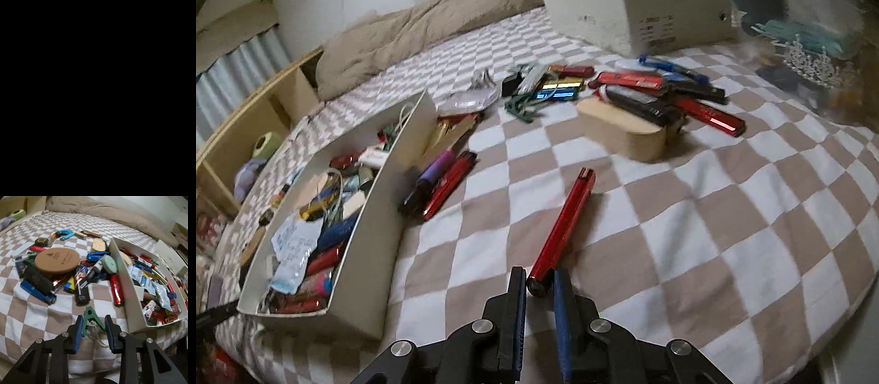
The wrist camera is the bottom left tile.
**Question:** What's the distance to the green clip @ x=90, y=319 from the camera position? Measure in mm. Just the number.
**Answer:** 117

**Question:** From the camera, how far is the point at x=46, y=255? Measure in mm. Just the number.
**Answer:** 158

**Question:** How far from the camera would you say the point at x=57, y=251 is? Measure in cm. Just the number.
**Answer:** 18

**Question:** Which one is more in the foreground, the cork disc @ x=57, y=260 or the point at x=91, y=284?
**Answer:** cork disc @ x=57, y=260

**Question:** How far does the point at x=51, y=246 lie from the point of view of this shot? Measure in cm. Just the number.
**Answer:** 24

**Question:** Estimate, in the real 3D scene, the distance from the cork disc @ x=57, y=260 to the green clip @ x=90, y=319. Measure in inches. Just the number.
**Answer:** 5

